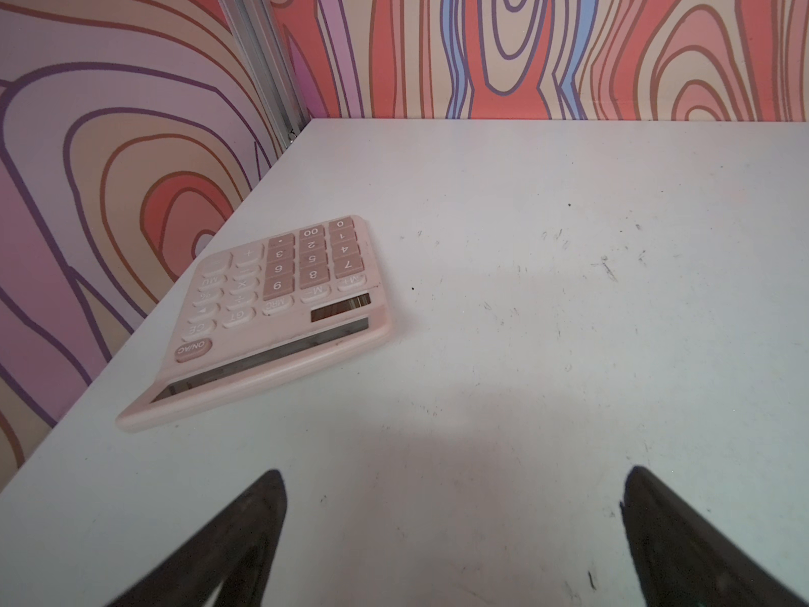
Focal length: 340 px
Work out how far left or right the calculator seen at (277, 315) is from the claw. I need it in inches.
Left 3.7 inches.
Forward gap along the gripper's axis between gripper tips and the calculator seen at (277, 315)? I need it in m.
0.106 meters.
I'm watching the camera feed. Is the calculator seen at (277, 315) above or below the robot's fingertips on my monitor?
Above.
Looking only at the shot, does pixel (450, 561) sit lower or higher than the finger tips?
Lower.
